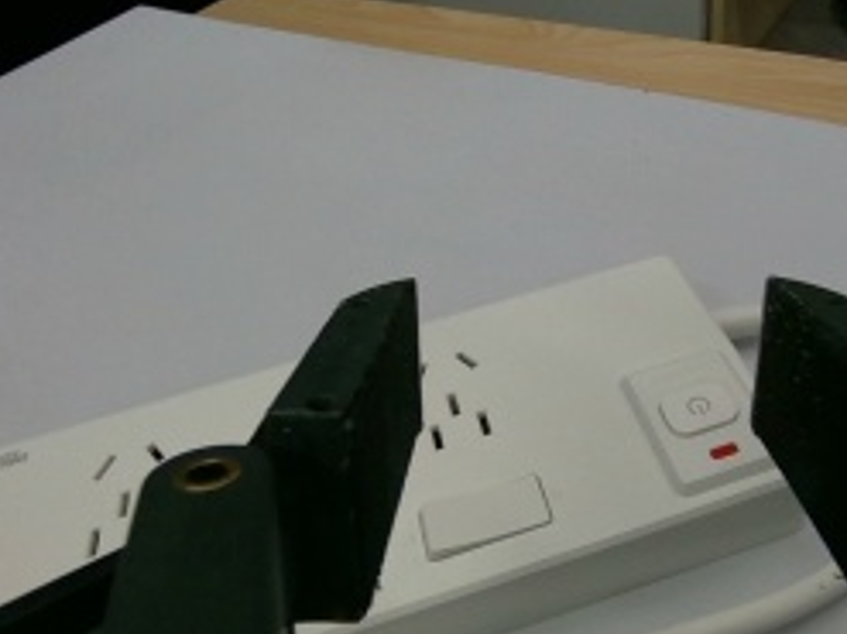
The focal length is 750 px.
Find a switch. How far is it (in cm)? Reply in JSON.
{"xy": [498, 512], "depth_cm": 17.2}
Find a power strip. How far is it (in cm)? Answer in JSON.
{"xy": [594, 481], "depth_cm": 17.6}
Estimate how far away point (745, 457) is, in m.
0.173
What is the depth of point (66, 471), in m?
0.198
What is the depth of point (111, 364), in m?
0.262
